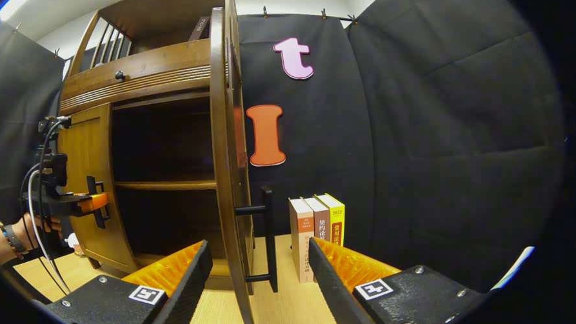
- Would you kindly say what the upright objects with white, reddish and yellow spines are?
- They are books standing side by side.
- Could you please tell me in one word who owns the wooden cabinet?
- Unknown
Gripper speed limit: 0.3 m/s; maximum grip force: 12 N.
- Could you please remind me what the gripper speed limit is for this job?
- The gripper speed limit is 0.3 m/s.
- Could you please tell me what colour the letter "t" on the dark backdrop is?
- The letter "t" is pink.
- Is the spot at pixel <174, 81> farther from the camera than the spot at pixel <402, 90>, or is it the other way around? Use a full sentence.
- In this photo, of the spot at pixel <174, 81> and the spot at pixel <402, 90>, the more distant one is the spot at pixel <402, 90>.
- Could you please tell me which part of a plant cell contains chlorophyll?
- Chlorophyll is found in the chloroplasts.
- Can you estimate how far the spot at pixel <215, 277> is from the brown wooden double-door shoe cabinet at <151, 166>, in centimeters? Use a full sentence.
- Measured point to point, the brown wooden double-door shoe cabinet at <151, 166> and the spot at pixel <215, 277> are 59.0 centimeters apart.
